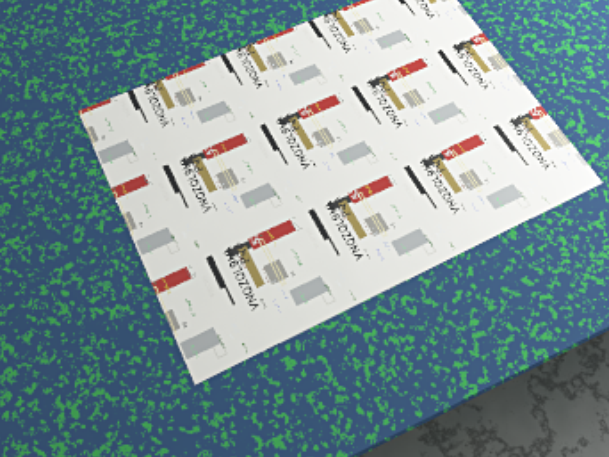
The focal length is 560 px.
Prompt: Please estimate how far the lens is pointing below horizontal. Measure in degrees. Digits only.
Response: 67

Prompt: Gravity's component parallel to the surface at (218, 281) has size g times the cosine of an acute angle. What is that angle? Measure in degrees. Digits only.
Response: 90

